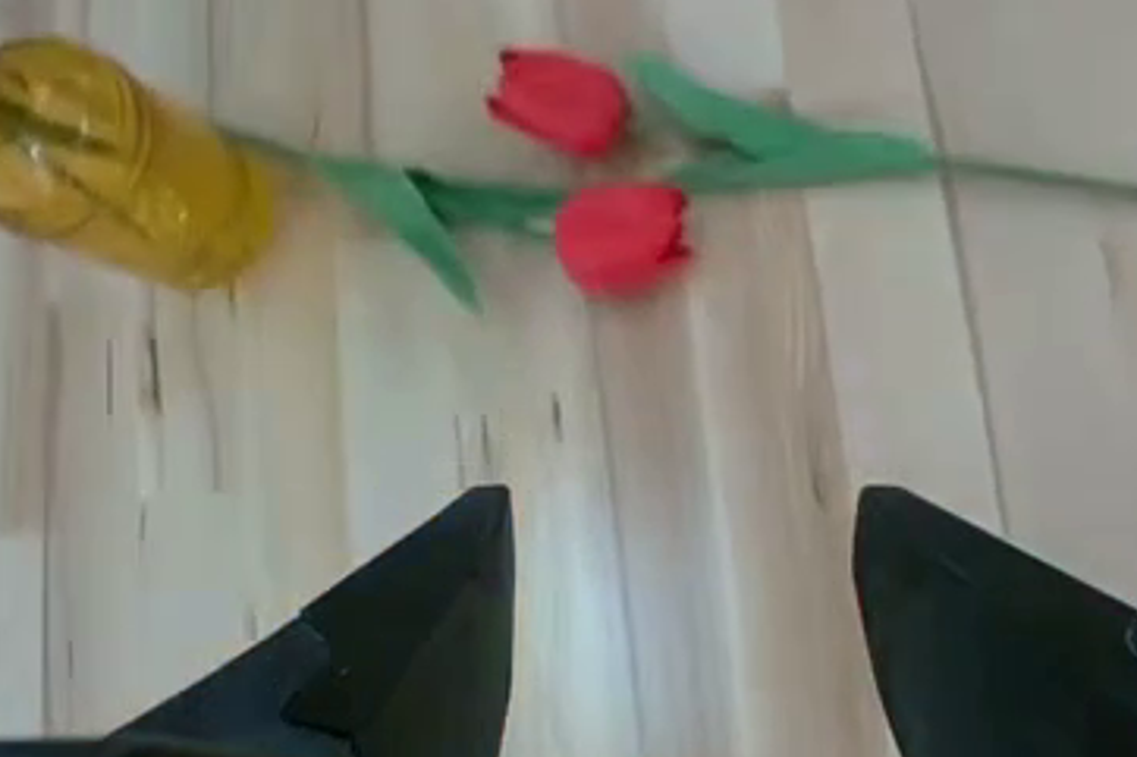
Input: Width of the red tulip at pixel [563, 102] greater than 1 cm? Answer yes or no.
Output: yes
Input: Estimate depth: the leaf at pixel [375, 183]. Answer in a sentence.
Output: The camera is separated from the leaf at pixel [375, 183] by 37.8 cm.
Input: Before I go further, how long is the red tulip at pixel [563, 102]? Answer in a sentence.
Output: Judging from the image, the red tulip at pixel [563, 102] is about 4.5 cm long.
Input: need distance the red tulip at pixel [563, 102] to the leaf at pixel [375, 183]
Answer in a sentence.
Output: The estimated distance from the leaf at pixel [375, 183] to the red tulip at pixel [563, 102] is 8.1 cm.
